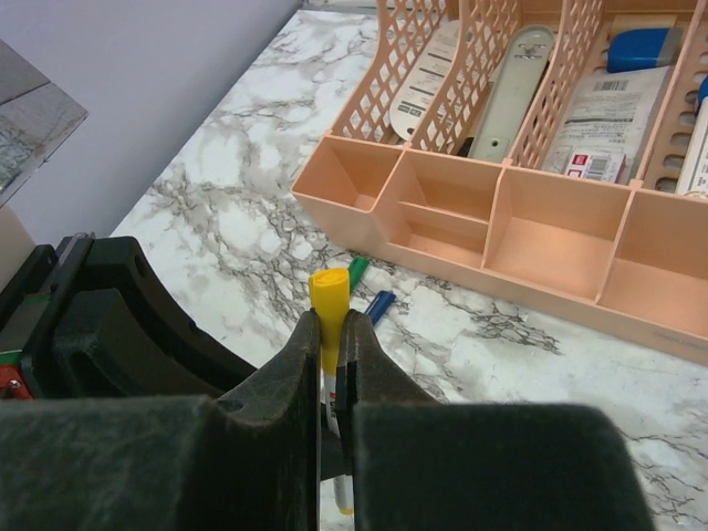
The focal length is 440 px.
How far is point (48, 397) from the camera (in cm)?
9.7
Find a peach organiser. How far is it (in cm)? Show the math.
Location: (409, 199)
Edge pixels: (295, 182), (658, 182)
Apparent span = 658 − 295 = 363 px
Physical span ≈ 29.5 cm
Distance = focal length × physical span ÷ apparent span = 440 × 29.5 ÷ 363 = 35.8 cm
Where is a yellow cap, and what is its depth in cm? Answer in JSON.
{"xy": [328, 284], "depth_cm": 13.6}
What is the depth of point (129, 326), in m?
0.12
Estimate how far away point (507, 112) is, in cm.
37.7
